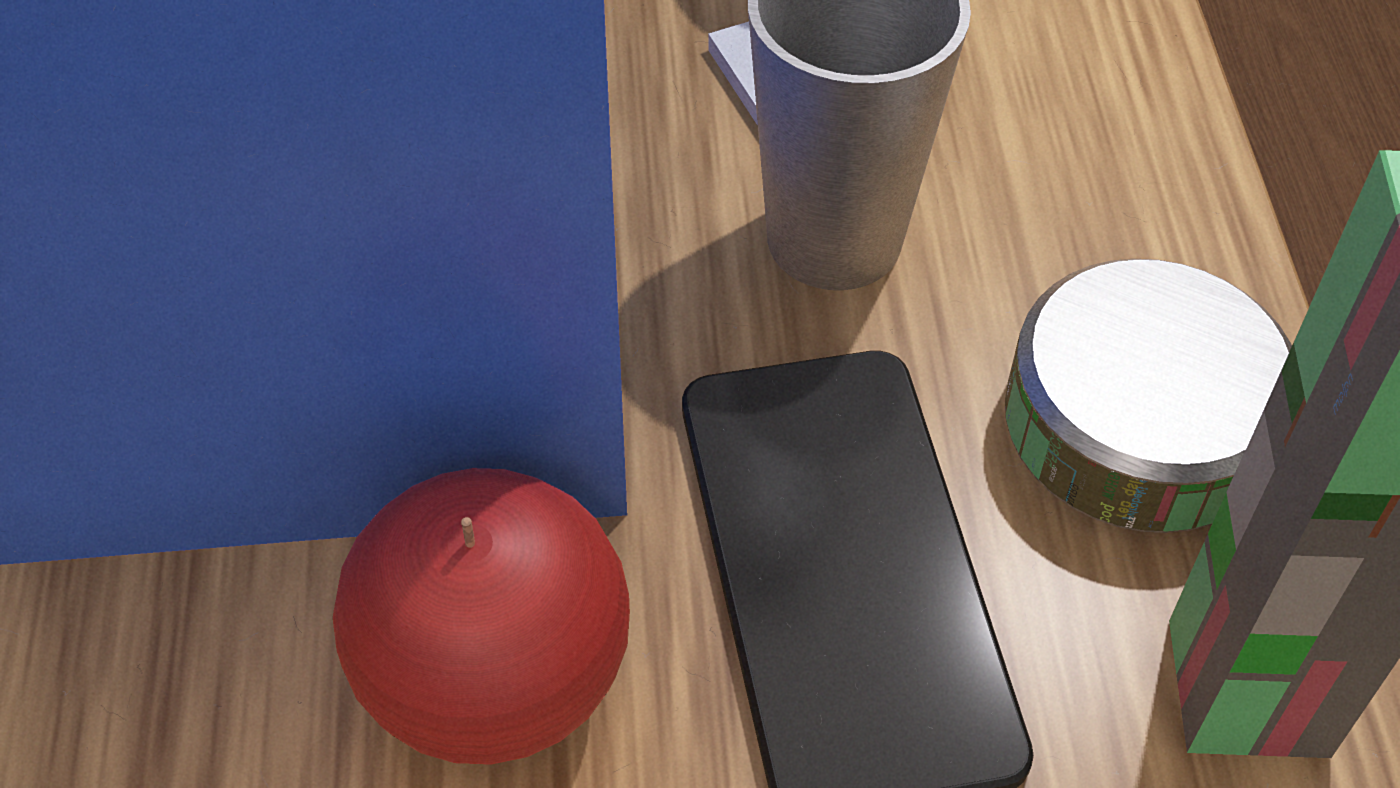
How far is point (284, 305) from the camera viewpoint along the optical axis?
17.60 inches

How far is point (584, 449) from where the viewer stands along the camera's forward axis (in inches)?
20.10

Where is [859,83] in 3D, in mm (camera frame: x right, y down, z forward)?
(45, -88, 505)

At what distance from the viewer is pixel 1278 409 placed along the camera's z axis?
42.3 centimetres

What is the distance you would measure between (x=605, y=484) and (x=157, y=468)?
0.416 ft

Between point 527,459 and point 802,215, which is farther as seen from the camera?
point 802,215

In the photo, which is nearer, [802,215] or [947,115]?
[802,215]

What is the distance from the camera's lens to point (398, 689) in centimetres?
44.7

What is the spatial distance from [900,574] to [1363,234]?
189 mm

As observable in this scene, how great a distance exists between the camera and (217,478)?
1.654 ft

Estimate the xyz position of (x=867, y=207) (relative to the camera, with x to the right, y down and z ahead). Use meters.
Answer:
(0.052, -0.058, 0.556)

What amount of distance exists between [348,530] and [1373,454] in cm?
29.3

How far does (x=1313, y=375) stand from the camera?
0.399 metres

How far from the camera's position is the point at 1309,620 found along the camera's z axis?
0.434 m

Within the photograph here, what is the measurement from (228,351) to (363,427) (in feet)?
0.156

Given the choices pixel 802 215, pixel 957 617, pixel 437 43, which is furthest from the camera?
pixel 802 215

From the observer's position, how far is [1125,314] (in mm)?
544
